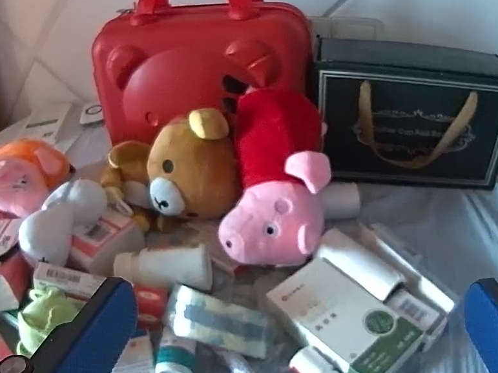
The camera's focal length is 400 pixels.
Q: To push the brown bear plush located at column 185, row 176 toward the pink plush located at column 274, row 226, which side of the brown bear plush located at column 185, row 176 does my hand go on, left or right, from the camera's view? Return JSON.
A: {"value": "left"}
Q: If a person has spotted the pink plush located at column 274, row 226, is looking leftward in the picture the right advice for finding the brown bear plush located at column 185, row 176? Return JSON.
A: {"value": "yes"}
